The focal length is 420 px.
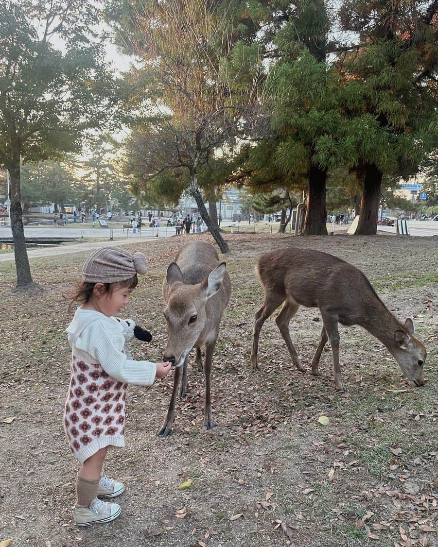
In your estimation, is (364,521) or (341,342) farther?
(341,342)

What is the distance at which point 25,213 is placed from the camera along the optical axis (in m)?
63.0

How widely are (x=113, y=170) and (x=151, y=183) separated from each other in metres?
47.3

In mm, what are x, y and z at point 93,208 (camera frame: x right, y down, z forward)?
(-22834, -11819, 77674)

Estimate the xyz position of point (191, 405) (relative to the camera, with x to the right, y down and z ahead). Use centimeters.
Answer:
(-29, 141, 449)

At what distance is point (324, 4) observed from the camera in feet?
52.5

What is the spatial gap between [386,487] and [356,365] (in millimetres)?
2188

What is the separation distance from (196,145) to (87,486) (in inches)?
505

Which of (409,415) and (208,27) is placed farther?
(208,27)

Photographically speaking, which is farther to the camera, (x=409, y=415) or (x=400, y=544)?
(x=409, y=415)

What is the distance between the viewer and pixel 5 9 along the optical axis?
28.8 ft

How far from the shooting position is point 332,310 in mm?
4714

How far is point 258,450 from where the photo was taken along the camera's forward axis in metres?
3.67

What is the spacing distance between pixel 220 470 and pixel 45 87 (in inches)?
362

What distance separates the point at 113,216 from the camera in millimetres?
77800

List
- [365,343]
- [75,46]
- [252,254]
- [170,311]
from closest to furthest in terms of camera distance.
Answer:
1. [170,311]
2. [365,343]
3. [75,46]
4. [252,254]

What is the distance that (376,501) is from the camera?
2.98m

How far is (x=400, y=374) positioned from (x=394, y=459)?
1656 mm

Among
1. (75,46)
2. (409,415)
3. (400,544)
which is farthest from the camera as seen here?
(75,46)

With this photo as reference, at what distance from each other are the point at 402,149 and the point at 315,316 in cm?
1052

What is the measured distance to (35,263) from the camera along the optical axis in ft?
50.8

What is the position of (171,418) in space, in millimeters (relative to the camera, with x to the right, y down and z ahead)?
(-442, 1361, 3970)

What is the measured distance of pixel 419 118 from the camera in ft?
51.6
